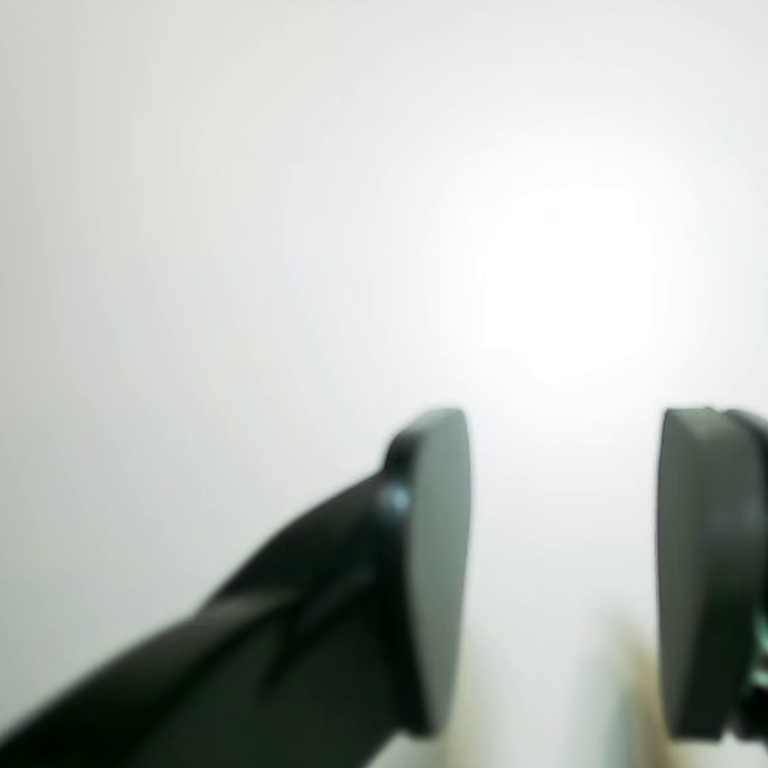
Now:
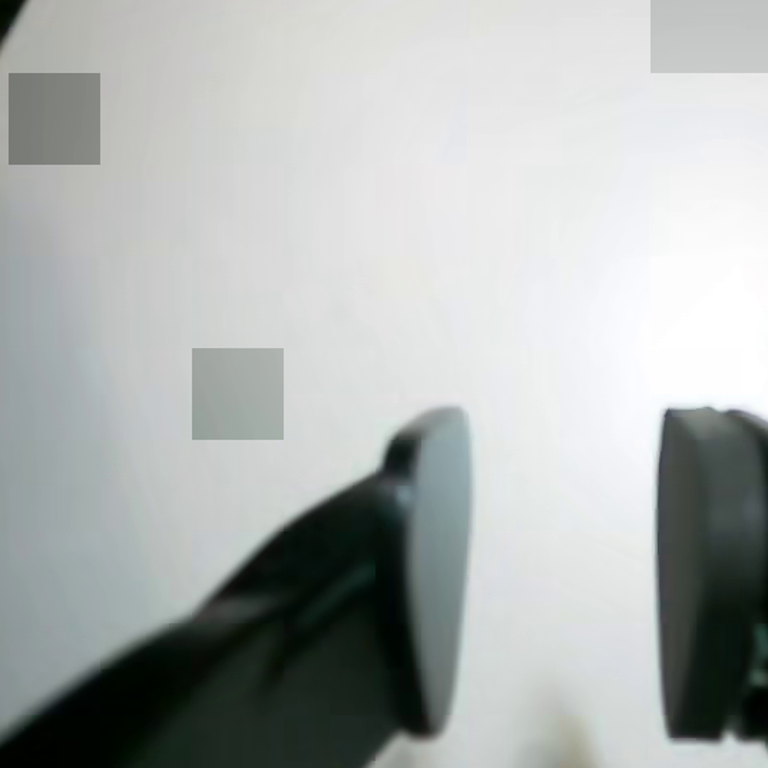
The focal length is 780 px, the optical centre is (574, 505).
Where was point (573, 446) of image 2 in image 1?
[204, 399]
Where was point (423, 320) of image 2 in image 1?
[4, 270]
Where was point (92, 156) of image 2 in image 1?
out of view
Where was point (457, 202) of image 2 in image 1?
[33, 119]
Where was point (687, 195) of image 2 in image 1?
[311, 76]
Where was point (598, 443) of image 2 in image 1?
[233, 391]
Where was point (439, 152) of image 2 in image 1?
[4, 59]
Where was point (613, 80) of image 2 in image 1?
out of view
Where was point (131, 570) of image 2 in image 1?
out of view
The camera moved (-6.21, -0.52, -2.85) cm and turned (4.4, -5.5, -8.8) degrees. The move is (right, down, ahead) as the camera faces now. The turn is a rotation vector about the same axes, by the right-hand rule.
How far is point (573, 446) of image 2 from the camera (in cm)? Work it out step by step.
Same point in image 1: (204, 399)
Lens distortion: small
Corrected for the turn = (204, 399) rotated by (-4.4, 5.5, 8.8) degrees = (310, 415)
Shift in x = 310 - 573 = -263 px
Pixels from centre = 310 - 574 = -264 px
Depth = (focal length × move right - pixels from centre × move ahead) / shift = (780 × (-6.21) - (-264) × (-2.85)) / (-263) = (-4843.8 - 752.4) / (-263) = -5596.2 / (-263) = 21.3 cm
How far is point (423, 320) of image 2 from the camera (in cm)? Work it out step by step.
Same point in image 1: (4, 270)
Lens distortion: small
Corrected for the turn = (4, 270) rotated by (-4.4, 5.5, 8.8) degrees = (156, 274)
Shift in x = 156 - 423 = -267 px
Pixels from centre = 156 - 574 = -418 px
Depth = (focal length × move right - pixels from centre × move ahead) / shift = (780 × (-6.21) - (-418) × (-2.85)) / (-267) = (-4843.8 - 1191.3) / (-267) = -6035.1 / (-267) = 22.6 cm
